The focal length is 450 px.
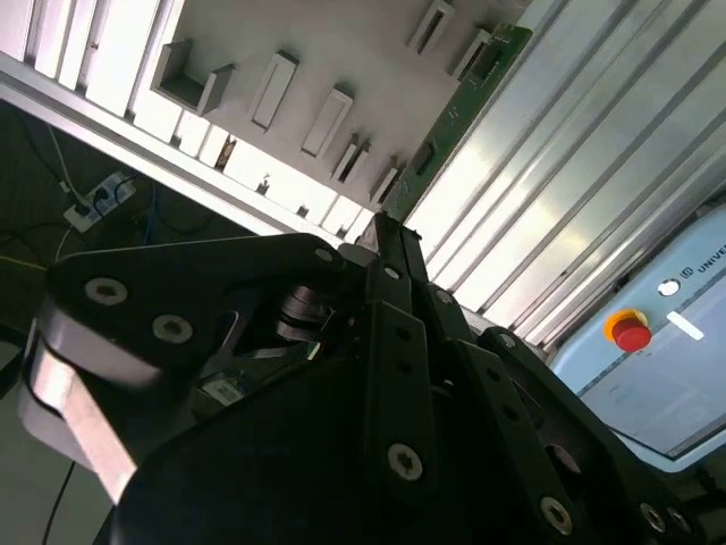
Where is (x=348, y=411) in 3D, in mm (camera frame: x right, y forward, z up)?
(-2, 79, -25)

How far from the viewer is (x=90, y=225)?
4.368ft

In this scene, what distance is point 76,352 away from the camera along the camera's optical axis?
7.0cm

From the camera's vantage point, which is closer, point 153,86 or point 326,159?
point 153,86

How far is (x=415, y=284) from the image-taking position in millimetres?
137

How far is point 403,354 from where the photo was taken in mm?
89

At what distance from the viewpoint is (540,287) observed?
16.88 inches

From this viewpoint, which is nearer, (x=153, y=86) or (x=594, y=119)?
(x=153, y=86)

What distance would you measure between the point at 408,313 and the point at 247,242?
0.142 ft

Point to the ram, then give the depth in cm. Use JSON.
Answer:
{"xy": [478, 97], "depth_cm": 17.0}

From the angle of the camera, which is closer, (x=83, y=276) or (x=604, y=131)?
(x=83, y=276)

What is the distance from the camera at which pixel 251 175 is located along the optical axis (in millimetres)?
384

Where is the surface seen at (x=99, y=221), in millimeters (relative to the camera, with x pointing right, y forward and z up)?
(-784, 1333, 141)

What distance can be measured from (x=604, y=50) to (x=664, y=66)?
0.156 feet

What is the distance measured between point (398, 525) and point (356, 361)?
0.106 feet

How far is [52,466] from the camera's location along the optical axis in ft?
4.91

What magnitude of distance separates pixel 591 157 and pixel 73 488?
5.971 ft

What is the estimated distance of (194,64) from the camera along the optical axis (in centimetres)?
33.4
